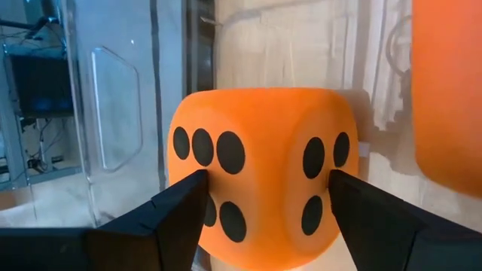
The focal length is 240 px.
### Tell me whether the hand should shift up or down, as the wrist camera sees it, to point at the orange die seen at <268, 136>. Tell me briefly.
Up from the camera's view.

### How much distance separates the camera from the orange die seen at <268, 136>? Tell me briefly.
8.9 centimetres from the camera.

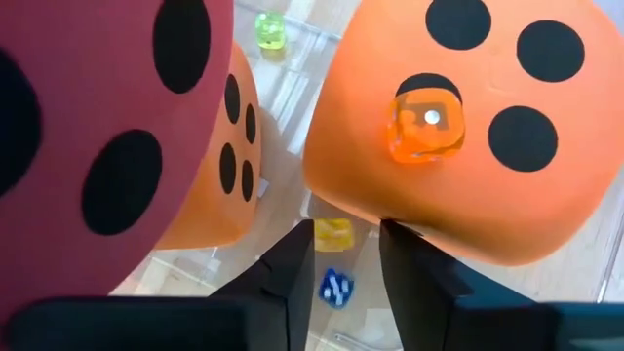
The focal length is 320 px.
### Tell me whether the hand should shift up or down, as the wrist camera sees it, to point at the small blue die seen at <336, 284>. Tell me briefly.
Down from the camera's view.

### How much distance separates the camera from the small blue die seen at <336, 284>? Tell me briefly.
17.4 centimetres from the camera.

